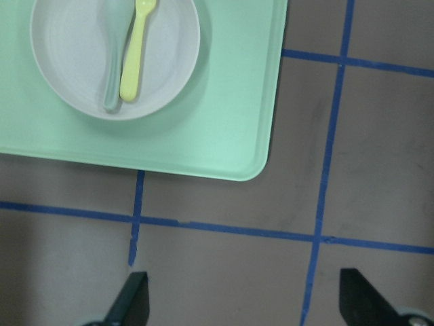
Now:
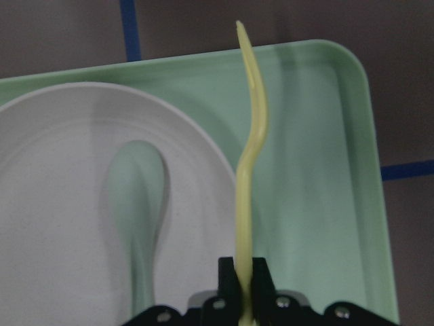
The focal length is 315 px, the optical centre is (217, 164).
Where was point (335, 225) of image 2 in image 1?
[251, 73]
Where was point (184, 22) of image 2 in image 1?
out of view
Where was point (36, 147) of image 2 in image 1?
out of view
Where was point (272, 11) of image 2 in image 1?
out of view
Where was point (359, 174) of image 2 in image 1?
[271, 50]
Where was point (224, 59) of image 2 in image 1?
out of view
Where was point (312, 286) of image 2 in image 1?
[231, 101]
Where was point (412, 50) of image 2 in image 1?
out of view
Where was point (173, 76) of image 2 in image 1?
out of view
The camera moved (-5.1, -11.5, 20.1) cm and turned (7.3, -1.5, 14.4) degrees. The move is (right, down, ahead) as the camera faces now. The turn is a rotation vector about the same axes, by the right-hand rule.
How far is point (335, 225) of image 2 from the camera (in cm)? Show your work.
Same point in image 1: (251, 73)
Lens distortion: small
Without the rotation = (251, 73) rotated by (-7.3, 1.5, -14.4) degrees = (240, 108)
Shift in y = 108 - 225 = -117 px
Pixels from centre = 108 - 164 = -56 px
Depth = (focal length * move down - pixels from centre * move ahead) / shift = (315 * (-11.5) - (-56) * 20.1) / (-117) = (-3622.5 - (-1125.6)) / (-117) = -2496.9 / (-117) = 21.3 cm
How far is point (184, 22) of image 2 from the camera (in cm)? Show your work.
Same point in image 1: out of view, so can't triangulate
Estimated depth ~ 22.6 cm
